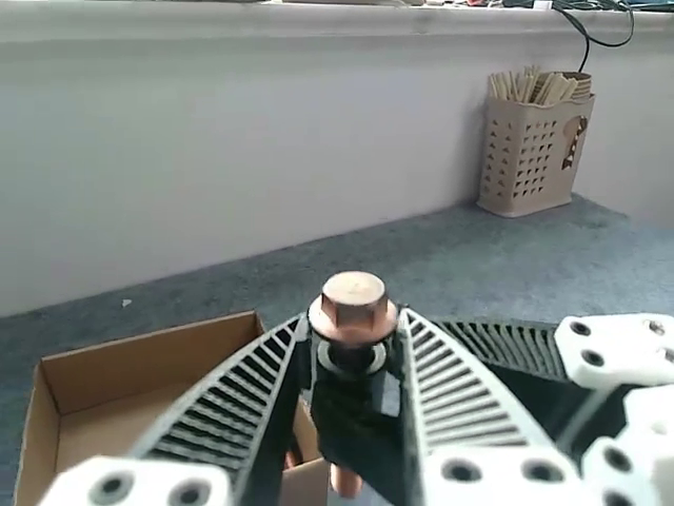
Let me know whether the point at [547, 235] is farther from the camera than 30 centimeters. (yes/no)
yes
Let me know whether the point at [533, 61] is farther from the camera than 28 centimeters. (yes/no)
yes
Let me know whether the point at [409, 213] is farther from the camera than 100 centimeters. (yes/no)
no
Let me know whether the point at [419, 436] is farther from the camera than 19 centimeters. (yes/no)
no
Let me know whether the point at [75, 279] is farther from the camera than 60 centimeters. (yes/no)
no
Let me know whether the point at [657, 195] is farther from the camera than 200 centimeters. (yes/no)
no
